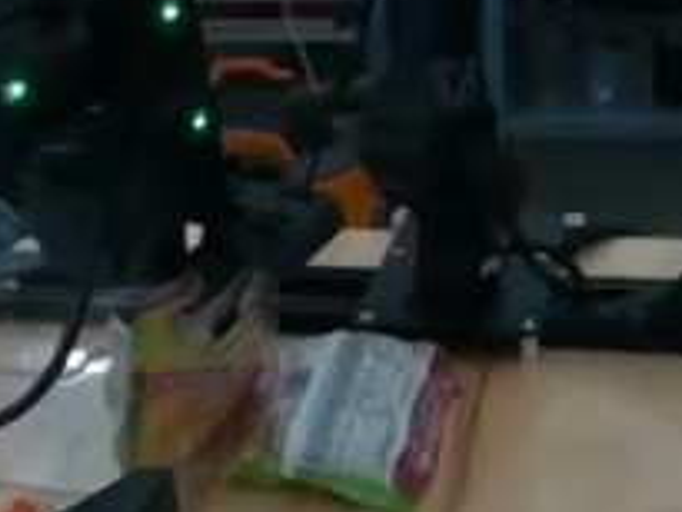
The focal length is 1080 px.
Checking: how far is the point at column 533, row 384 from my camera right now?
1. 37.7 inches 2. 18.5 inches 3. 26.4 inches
3

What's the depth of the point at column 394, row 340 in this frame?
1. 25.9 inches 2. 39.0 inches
1

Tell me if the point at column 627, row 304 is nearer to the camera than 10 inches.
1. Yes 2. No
2

